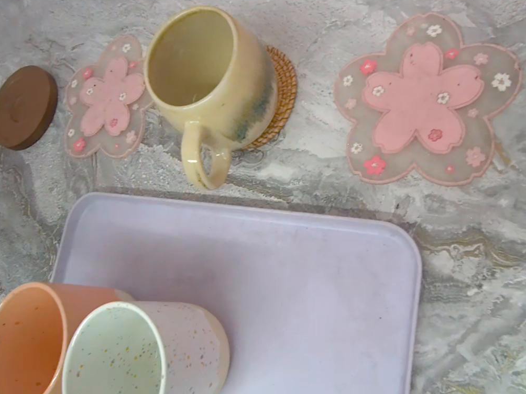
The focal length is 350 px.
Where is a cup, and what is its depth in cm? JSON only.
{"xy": [208, 66], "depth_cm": 31.9}
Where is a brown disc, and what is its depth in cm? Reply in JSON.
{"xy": [23, 110], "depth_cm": 46.7}
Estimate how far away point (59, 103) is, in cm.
46.1
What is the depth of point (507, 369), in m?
0.251
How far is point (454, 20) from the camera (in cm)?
31.3
